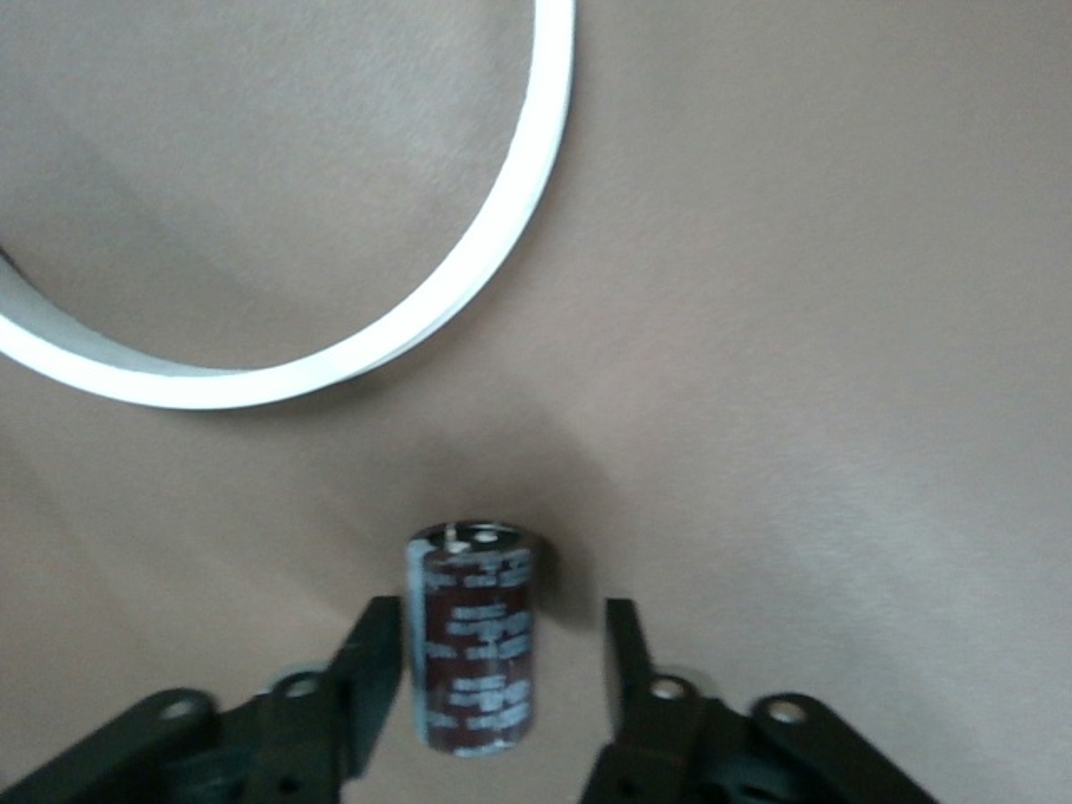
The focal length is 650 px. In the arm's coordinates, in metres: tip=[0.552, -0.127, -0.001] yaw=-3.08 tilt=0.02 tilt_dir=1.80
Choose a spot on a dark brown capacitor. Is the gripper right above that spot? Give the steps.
Dark brown capacitor: pixel (474, 645)
Spot straight below the gripper: (500, 654)
Gap right in the image ≈ -0.003 m
Gap up in the image ≈ 0.012 m
Image right, in the arm's axes = (cos(yaw), sin(yaw)) = (cos(-3.08), sin(-3.08)) = (-0.998, -0.062)
Image up, in the arm's axes = (-sin(yaw), cos(yaw)) = (0.062, -0.998)
Move = gap right × image right + gap up × image up = -0.003 × (-0.998, -0.062) + 0.012 × (0.062, -0.998) = (0.004, -0.012) m
Target = tip + move = (0.552, -0.127) + (0.004, -0.012) = (0.556, -0.139) m
Length of the move = √(0.004² + (-0.012)²) = 0.013 m
Lined up (within 0.02 m)? 0.013 < 0.02, so yes
